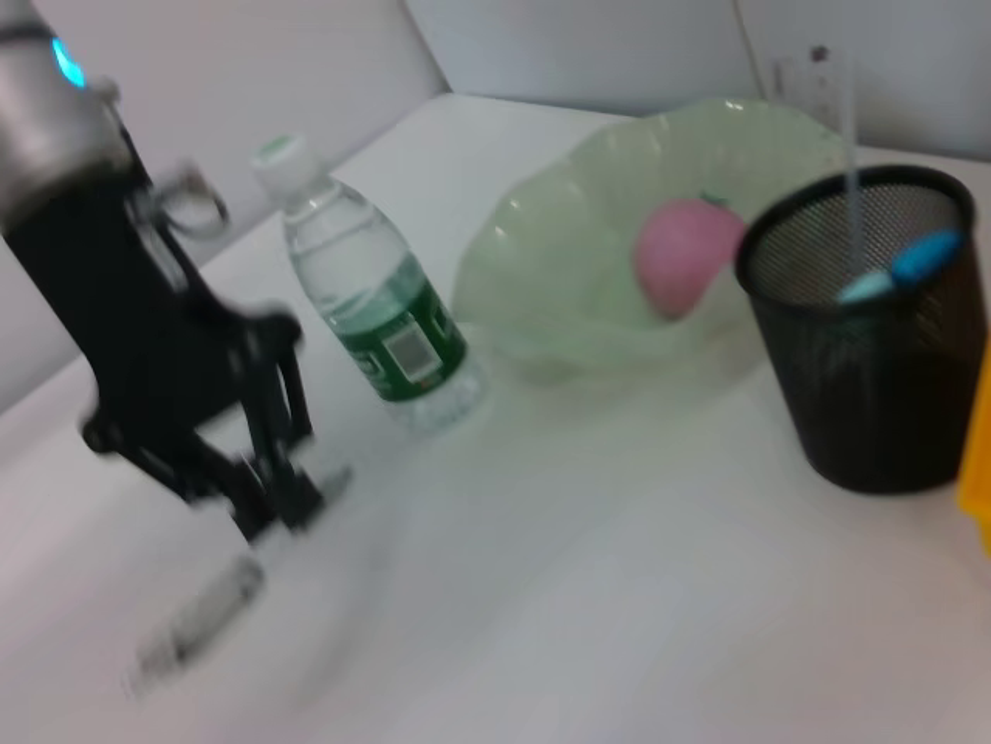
Can you estimate how wide the bottle at (363, 279) actually is?
Answer:
5.6 cm
distance from camera to the pale green fruit plate at (545, 275)?
Answer:
57.2 cm
Quick check: how far is the bottle at (363, 279) from the pale green fruit plate at (545, 275)?
Answer:
13.7 cm
